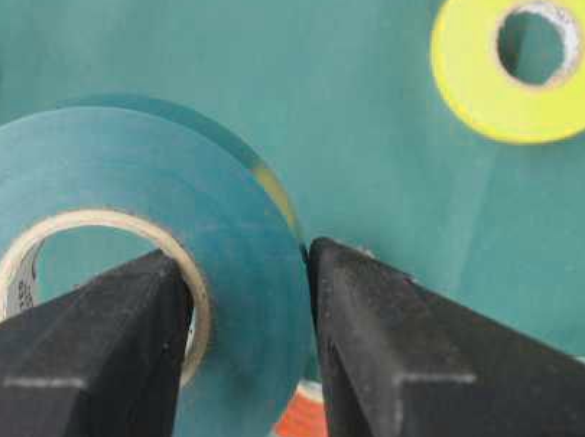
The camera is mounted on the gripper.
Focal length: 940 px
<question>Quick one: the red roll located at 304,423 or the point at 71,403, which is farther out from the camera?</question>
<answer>The red roll located at 304,423</answer>
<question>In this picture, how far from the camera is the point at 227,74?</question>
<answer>367 mm</answer>
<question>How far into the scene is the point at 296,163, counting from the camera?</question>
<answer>370 mm</answer>
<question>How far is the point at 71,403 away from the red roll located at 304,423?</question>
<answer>280 mm</answer>
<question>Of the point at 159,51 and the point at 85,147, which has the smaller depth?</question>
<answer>The point at 85,147</answer>
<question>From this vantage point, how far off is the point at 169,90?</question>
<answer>367 mm</answer>
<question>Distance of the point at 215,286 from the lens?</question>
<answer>145 mm</answer>
